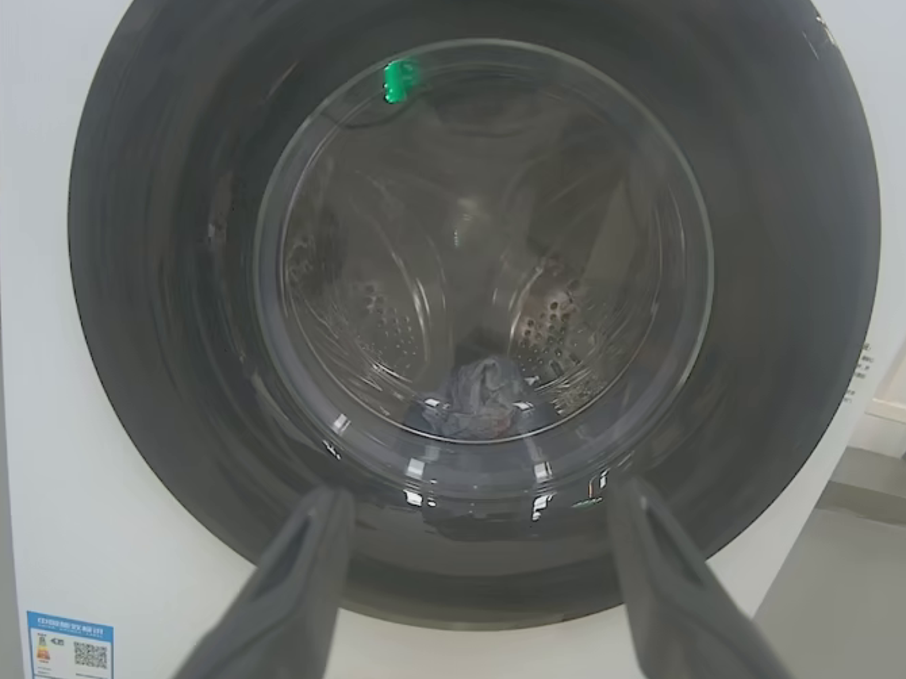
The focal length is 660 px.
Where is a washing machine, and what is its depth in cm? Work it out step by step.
Pixel: (490, 184)
Opposite edges: (4, 345), (894, 345)
Span in pixels = 894 - 4 = 890 px
Real span ≈ 57.7 cm
Distance from the camera = focal length * real span / span in pixels = 660 * 57.7 / 890 = 42.8 cm
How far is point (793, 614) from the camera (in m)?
0.954
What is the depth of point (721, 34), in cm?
33.1
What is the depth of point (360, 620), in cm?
50.4
